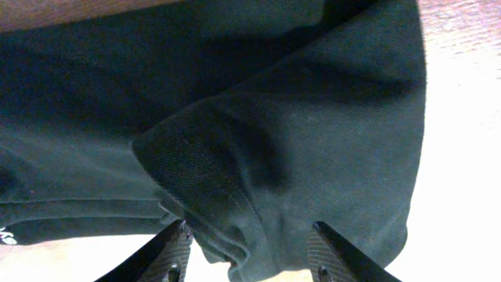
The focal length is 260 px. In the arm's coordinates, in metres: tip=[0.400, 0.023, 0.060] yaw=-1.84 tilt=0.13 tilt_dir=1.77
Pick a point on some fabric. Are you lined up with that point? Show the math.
Fabric: pixel (207, 113)
Going straight down, the gripper lands at: (256, 179)
Error right in the image ≈ -0.024 m
Error up in the image ≈ 0.032 m
Image right, in the arm's axes = (cos(yaw), sin(yaw)) = (cos(-1.84), sin(-1.84)) = (-0.266, -0.964)
Image up, in the arm's axes = (-sin(yaw), cos(yaw)) = (0.964, -0.266)
Move = error right × image right + error up × image up = -0.024 × (-0.266, -0.964) + 0.032 × (0.964, -0.266) = (0.037, 0.015) m
Target = tip + move = (0.400, 0.023) + (0.037, 0.015) = (0.437, 0.038) m
Length of the move = √(0.037² + 0.015²) = 0.040 m
Lined up (within 0.02 m)? 0.040 ≥ 0.02, so no
